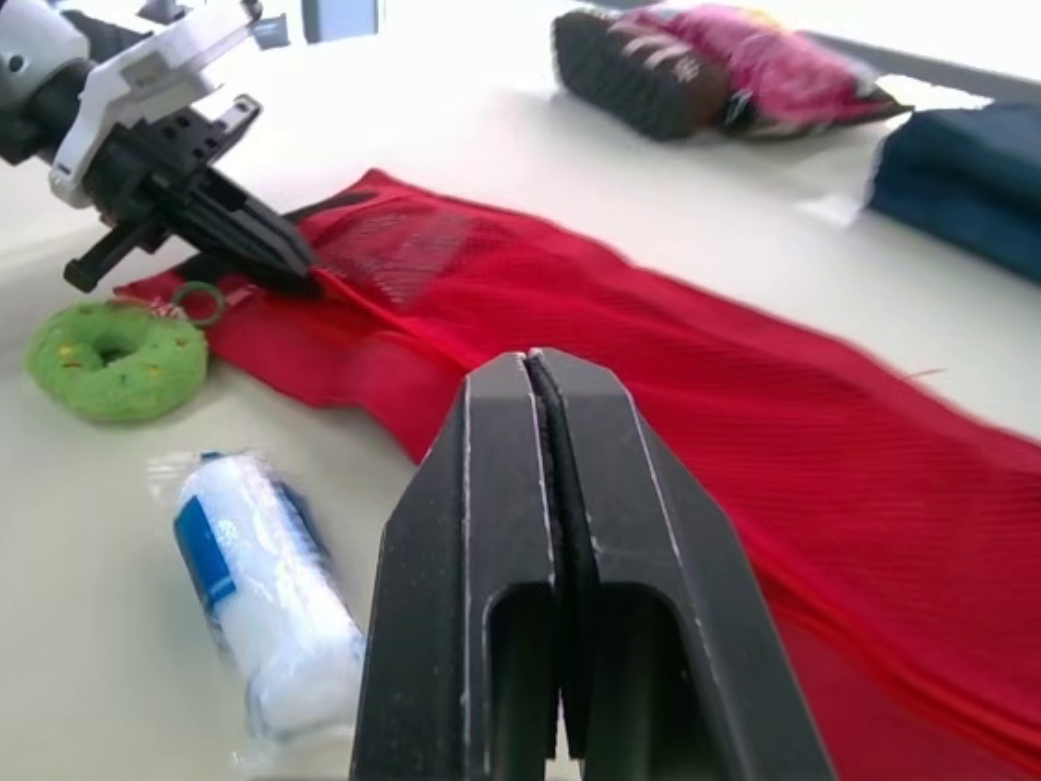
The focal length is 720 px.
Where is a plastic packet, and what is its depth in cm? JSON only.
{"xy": [248, 541], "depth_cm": 20.3}
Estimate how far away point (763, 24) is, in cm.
53.9
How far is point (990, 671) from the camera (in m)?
0.190
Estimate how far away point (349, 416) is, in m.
0.278
